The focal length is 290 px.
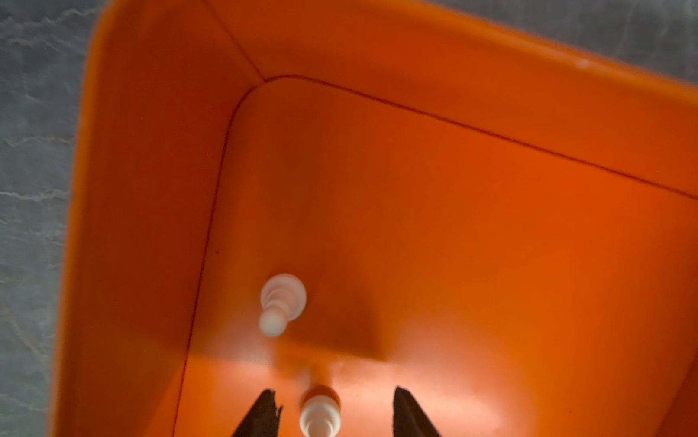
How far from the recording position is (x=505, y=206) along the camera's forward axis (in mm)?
101

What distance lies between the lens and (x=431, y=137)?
97mm

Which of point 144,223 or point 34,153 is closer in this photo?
point 144,223

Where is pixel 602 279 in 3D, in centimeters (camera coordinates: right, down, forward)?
(8.9, 2.0, 10.5)

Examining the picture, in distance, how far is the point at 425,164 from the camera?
0.323 feet

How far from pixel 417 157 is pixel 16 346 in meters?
0.165

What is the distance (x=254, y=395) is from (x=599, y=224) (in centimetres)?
13.6

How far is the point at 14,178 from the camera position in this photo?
0.322ft

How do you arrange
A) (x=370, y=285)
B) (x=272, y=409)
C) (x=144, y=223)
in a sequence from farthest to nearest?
(x=370, y=285) → (x=272, y=409) → (x=144, y=223)

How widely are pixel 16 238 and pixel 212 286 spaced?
7.4cm

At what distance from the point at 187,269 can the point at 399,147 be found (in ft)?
0.250

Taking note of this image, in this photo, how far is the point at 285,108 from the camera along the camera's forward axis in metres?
0.095

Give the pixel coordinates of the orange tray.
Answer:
(418, 62)

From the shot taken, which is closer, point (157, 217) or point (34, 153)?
point (157, 217)

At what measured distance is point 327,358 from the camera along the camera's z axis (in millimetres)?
106

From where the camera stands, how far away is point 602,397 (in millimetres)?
111

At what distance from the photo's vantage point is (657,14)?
3.93 inches

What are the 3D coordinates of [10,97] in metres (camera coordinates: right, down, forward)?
(-0.114, -0.038, 0.095)
